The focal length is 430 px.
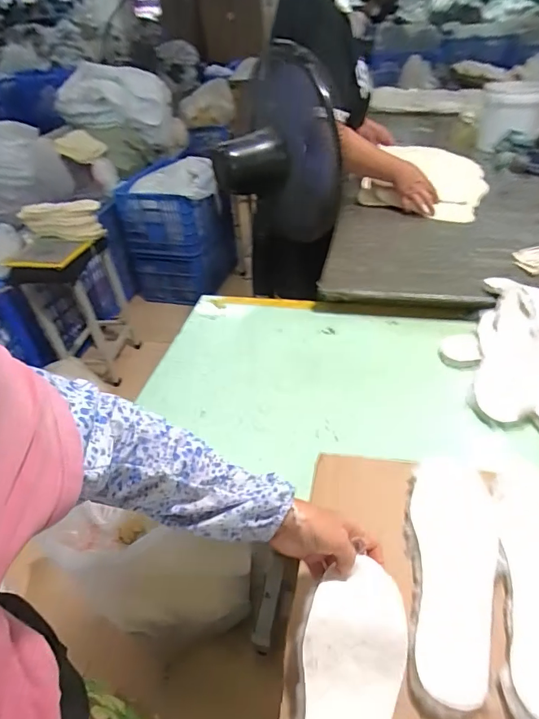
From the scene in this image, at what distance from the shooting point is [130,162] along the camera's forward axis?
2.315 m

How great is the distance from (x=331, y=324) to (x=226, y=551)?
707 mm

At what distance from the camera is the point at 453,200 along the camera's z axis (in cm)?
124.2

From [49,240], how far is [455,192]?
55.91 inches

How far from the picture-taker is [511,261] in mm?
935

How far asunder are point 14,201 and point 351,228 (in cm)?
135.2

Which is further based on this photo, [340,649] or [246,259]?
[246,259]

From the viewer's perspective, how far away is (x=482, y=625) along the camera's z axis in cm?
41.4

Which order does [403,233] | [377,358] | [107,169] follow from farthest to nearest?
[107,169] > [403,233] > [377,358]

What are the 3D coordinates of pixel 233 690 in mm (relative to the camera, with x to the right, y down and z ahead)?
(-85, 789, 966)

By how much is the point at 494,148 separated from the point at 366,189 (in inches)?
25.98

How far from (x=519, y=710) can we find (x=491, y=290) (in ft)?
2.201

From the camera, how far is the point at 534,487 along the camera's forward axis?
20.55 inches

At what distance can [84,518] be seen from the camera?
1150 millimetres

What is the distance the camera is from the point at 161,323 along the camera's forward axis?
2.129m

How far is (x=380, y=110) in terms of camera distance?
2.236 m

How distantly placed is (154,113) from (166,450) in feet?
8.203

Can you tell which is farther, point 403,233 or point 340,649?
point 403,233

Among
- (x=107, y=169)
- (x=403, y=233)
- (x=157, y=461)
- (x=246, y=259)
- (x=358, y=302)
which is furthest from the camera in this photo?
(x=246, y=259)

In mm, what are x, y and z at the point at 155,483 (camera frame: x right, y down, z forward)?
(-97, 106, 357)

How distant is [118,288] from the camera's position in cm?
201.6

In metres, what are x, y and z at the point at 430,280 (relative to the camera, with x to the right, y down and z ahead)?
(0.336, -0.164, 0.895)

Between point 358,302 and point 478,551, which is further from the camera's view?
point 358,302
